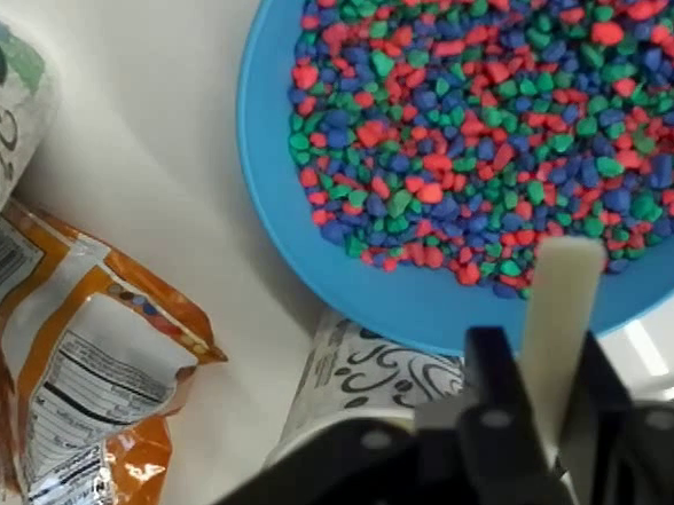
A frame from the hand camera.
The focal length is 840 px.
[request] Distance from the surface at (132, 419) to the white spoon near (561, 314) (m)? Round it.
[reply] approx. 0.24 meters
[request] As seen in the photo, which lies farther from the camera: the surface at (464, 418) or the surface at (132, 419)?
[reply] the surface at (132, 419)
[request] Can you tell how far the surface at (525, 367) is from the camera (m)? Round it.
[reply] approx. 0.15 meters
[request] How much is the distance from the surface at (525, 367) to the surface at (464, 418) (m)? Round it.
[reply] approx. 0.03 meters
[request] Based on this photo, what's the distance between the surface at (189, 184) and the surface at (369, 104) (m)? Round it.
[reply] approx. 0.10 meters
[request] What distance is the surface at (189, 184) from the camera at (m)? Round it.
[reply] approx. 0.36 meters
[request] From the camera's point of view, is the white spoon near (561, 314) more than 0.3 meters away? Return a boolean.
[reply] false
